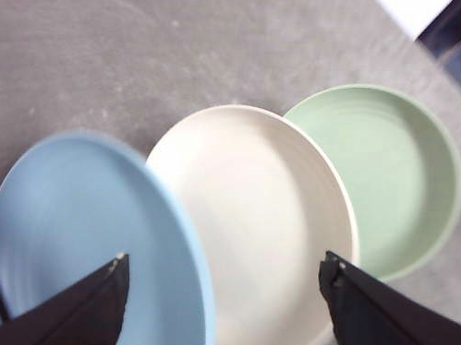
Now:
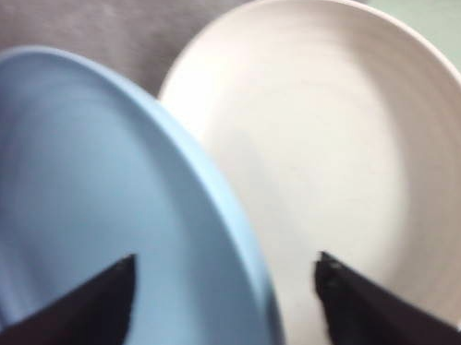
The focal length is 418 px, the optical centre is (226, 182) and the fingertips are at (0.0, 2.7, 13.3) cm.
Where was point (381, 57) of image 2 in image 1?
[286, 146]
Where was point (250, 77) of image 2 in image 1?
[205, 157]
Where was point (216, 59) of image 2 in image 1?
[182, 145]
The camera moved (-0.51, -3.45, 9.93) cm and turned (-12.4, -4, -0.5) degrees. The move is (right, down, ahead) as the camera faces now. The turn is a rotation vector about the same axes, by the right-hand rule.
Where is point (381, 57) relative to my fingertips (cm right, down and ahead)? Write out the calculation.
In image 1: (286, 146)
Lens distortion: small
Without the rotation = (286, 146) rotated by (12.4, 4, 0.5) degrees = (320, 51)
Parallax in x = 320 - 381 = -61 px
Pixels from centre = 320 - 226 = 94 px
Depth = (focal length · move right - pixels from centre · move ahead) / parallax = (418 · (-0.51) - 94 · 9.93) / (-61) = (-213.18 - 933.42) / (-61) = -1146.6 / (-61) = 18.8 cm
Right of the camera = (x - centre x) · depth / focal length = (381 - 226) · 18.8 / 418 = 7.0 cm
Down from the camera = (y - centre y) · depth / focal length = (57 - 182) · 18.8 / 418 = -5.6 cm
Offset = (right, down, depth) - fingertips = (7.0, -5.6, 18.8) - (0.0, 2.7, 13.3) = (7.0, -8.3, 5.5) cm
Between the fingers? no
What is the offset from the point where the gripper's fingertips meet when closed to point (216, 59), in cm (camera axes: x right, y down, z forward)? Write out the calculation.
In image 1: (182, 145)
Lens distortion: small
Without the rotation = (182, 145) rotated by (12.4, 4, 0.5) degrees = (211, 51)
Parallax in y = 51 - 59 = -8 px, too small to triangulate
Estimated depth ≈ 23.6 cm
Right of the camera = (x - centre x) · depth / focal length = (216 - 226) · 23.6 / 418 = -0.6 cm
Down from the camera = (y - centre y) · depth / focal length = (59 - 182) · 23.6 / 418 = -6.9 cm
Offset = (right, down, depth) - fingertips = (-0.6, -6.9, 23.6) - (0.0, 2.7, 13.3) = (-0.6, -9.6, 10.3) cm
Between the fingers? no
